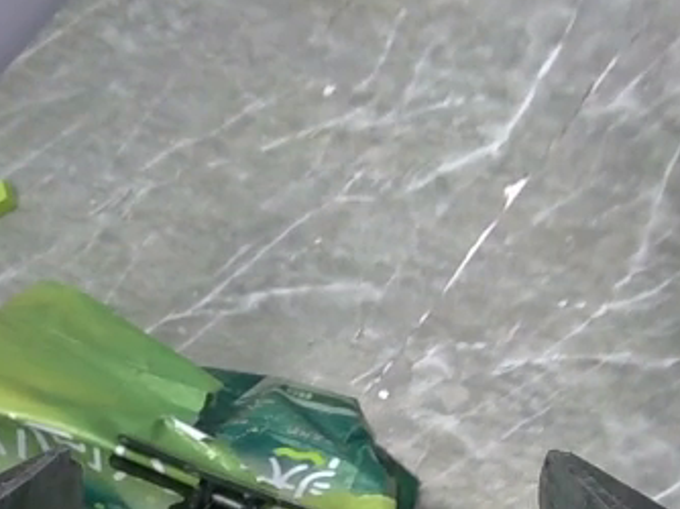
side shift to align with the green bag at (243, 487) = Left: 3 centimeters.
the green bag camera depth = 30 centimeters.
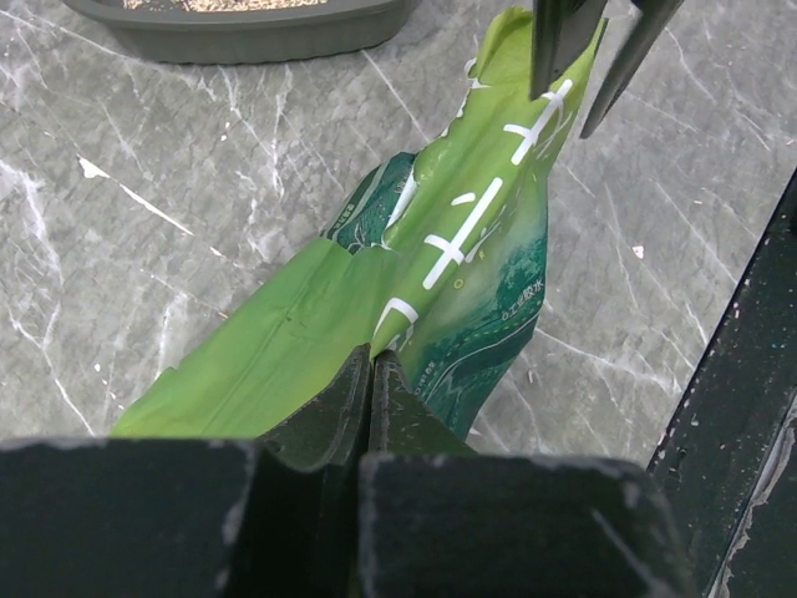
side shift to align with the litter box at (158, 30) = Left: 15 centimeters.
the litter box camera depth = 30 centimeters.
